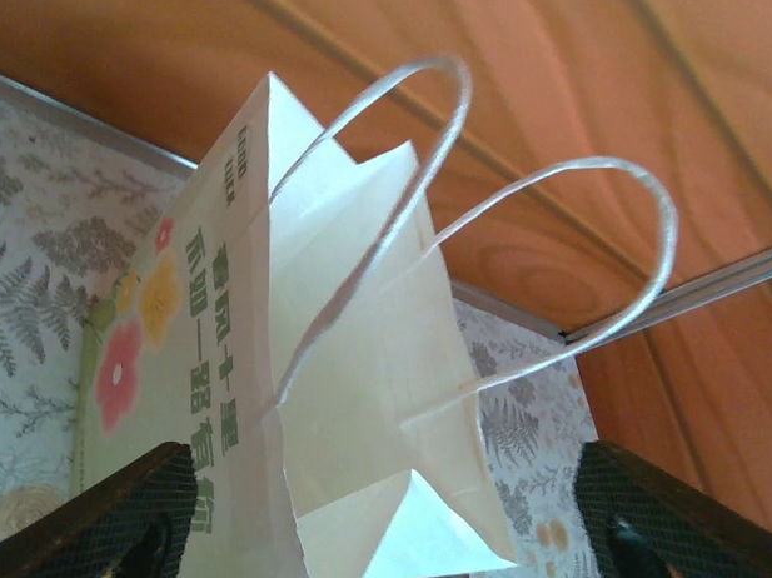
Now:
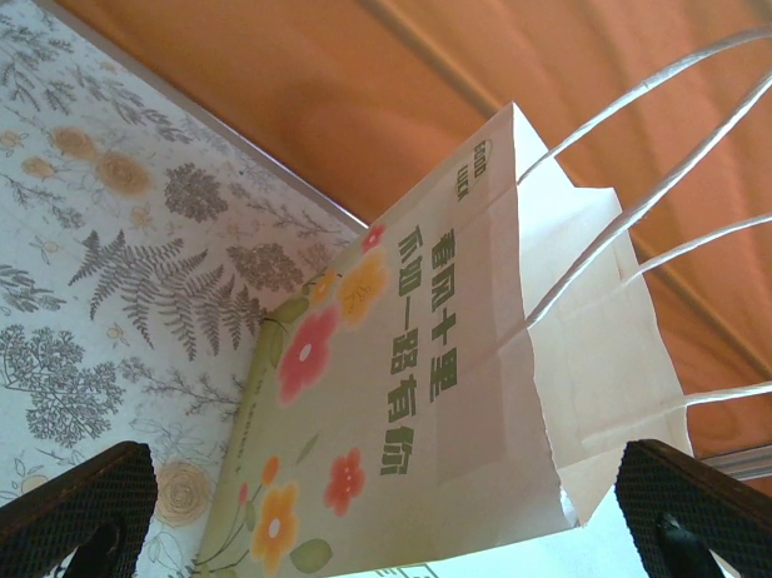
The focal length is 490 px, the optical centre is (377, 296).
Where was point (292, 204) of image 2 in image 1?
[108, 166]
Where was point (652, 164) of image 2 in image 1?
[486, 73]
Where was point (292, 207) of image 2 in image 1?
[108, 169]
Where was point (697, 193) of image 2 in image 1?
[533, 98]
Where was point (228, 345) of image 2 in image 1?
[56, 348]
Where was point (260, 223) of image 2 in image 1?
[70, 197]
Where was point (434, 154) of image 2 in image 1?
hidden
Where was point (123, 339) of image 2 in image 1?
out of view
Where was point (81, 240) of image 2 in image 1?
out of view
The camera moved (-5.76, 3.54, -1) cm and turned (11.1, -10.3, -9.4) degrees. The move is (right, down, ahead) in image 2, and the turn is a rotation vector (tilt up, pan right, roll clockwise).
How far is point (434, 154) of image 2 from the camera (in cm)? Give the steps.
Same point in image 1: hidden, so can't triangulate
Depth ≈ 51.7 cm
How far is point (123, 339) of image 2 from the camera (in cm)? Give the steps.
Same point in image 1: out of view, so can't triangulate
Depth ≈ 33.4 cm
